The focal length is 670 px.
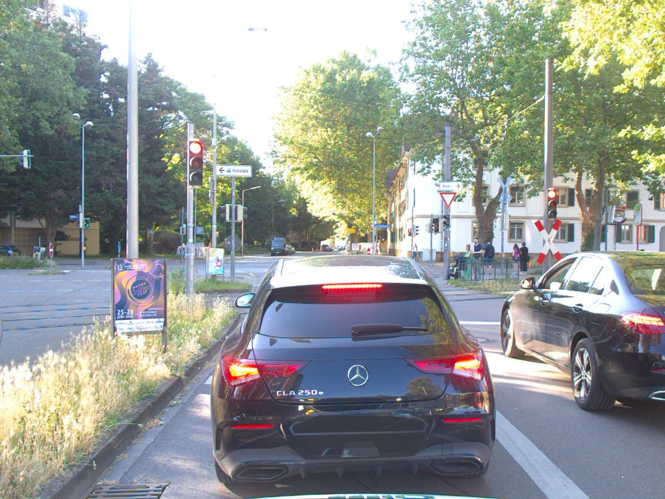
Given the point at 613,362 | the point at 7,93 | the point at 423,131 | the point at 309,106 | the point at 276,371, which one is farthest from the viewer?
the point at 309,106

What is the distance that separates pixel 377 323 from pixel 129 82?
5.76 metres

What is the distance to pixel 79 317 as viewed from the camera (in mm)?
14867

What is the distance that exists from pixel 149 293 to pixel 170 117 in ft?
229

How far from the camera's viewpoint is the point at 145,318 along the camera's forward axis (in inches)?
326

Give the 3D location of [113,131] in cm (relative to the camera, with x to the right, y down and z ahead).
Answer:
(-1890, -973, 5837)

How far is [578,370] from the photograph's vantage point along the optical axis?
6448 millimetres

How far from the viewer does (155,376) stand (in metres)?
6.74

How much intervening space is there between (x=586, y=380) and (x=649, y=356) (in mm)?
1016

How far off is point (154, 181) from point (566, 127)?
36.8 metres

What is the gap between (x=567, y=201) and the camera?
58.7 m

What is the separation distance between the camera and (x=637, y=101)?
34265 mm

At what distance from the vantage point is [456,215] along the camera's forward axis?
58.2 m

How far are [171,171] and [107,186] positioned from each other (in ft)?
24.7

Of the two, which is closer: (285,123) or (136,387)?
(136,387)

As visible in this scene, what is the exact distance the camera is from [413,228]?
63522 mm

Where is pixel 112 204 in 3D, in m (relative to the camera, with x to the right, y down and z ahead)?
(-18.02, -3.49, 55.35)

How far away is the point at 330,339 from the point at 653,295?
10.9ft

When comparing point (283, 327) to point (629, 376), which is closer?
point (283, 327)

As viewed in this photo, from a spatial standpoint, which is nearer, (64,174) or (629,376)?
(629,376)

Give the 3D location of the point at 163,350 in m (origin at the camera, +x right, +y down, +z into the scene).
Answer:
(-2.08, 1.18, 8.32)

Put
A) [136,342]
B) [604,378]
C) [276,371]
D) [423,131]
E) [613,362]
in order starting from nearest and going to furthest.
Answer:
[276,371]
[613,362]
[604,378]
[136,342]
[423,131]

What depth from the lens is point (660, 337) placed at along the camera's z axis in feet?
17.4
